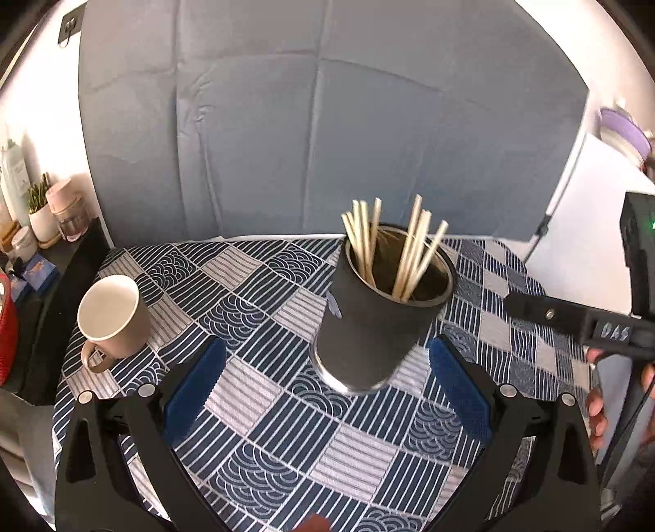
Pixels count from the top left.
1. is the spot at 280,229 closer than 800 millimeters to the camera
yes
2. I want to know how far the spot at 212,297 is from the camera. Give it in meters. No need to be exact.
0.34 meters
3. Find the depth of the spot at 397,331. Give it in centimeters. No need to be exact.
19 centimeters
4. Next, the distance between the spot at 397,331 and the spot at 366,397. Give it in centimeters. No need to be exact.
13 centimeters
